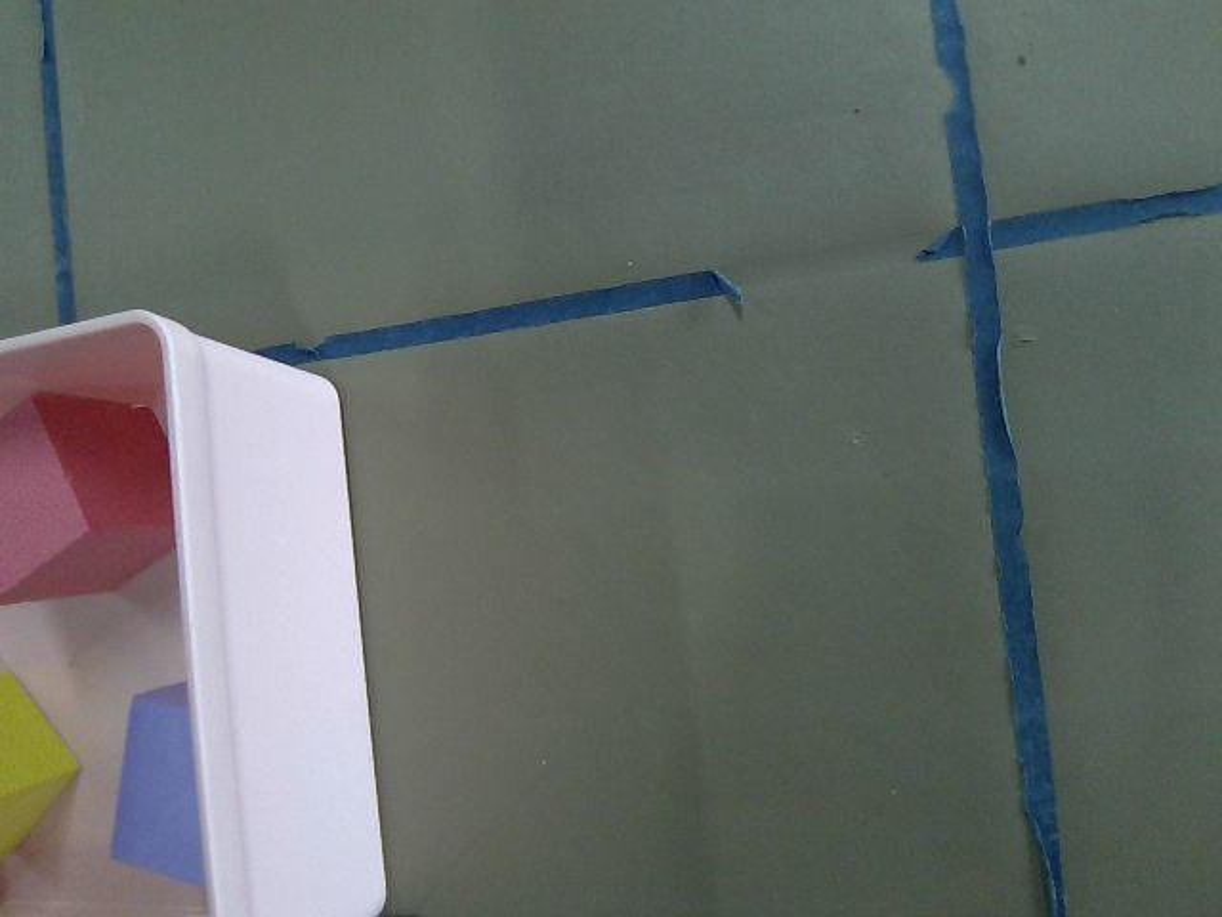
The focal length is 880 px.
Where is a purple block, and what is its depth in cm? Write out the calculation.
Pixel: (159, 803)
Edges: (142, 693), (159, 872)
Apparent size = √((159 - 142)² + (872 - 693)²) = 180 px
True size ≈ 6.4 cm
Depth = focal length × true size / apparent size = 880 × 6.4 / 180 = 31.3 cm
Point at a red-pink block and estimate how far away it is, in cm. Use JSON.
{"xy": [86, 514], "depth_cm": 33.0}
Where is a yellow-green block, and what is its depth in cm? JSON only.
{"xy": [41, 765], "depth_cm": 39.4}
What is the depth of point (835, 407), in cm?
31.5
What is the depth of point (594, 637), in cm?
33.9
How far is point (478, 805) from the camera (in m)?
0.351
